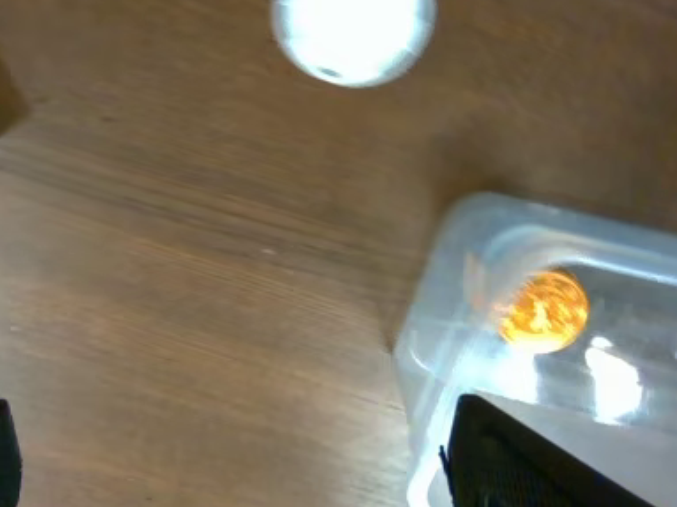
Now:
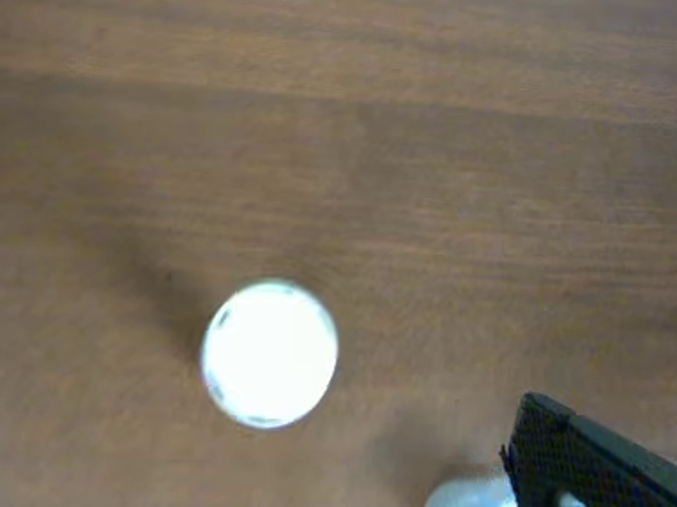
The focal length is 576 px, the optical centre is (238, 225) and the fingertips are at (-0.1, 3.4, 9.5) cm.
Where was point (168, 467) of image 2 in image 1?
[234, 101]
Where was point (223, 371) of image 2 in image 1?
[299, 15]
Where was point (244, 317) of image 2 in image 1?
out of view
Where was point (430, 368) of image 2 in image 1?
[525, 85]
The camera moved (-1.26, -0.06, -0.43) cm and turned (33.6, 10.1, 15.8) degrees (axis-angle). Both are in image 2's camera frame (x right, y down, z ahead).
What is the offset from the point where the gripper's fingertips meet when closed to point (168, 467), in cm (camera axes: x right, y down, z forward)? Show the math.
Same point in image 1: (234, 101)
Lens distortion: small
With the camera's turn undone = (234, 101) rotated by (-33.6, -10.1, -15.8) degrees = (140, 471)
Disparity in x = 140 - 168 = -28 px
Pixels from centre = 140 - 238 = -98 px
Depth = (focal length * move right - pixels from centre * move ahead) / disparity = (576 * (-1.26) - (-98) * (-0.43)) / (-28) = (-725.76 - 42.14) / (-28) = -767.9 / (-28) = 27.4 cm
Right of the camera = (x - centre x) * depth / focal length = (168 - 238) * 27.4 / 576 = -3.3 cm
Down from the camera = (y - centre y) * depth / focal length = (467 - 225) * 27.4 / 576 = 11.5 cm
Offset = (right, down, depth) - fingertips = (-3.3, 11.5, 27.4) - (-0.1, 3.4, 9.5) = (-3.2, 8.1, 17.9) cm
If I closed now, would that point be between the fingertips? no
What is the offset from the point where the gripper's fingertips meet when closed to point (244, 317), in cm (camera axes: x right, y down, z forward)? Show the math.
Same point in image 1: out of view, so can't triangulate
Depth by eye ~ 15.0 cm
Right of the camera = (x - centre x) * depth / focal length = (244 - 238) * 15.0 / 576 = 0.2 cm
Down from the camera = (y - centre y) * depth / focal length = (317 - 225) * 15.0 / 576 = 2.4 cm
Offset = (right, down, depth) - fingertips = (0.2, 2.4, 15.0) - (-0.1, 3.4, 9.5) = (0.3, -1.0, 5.5) cm
If I closed now, would that point be between the fingertips? no
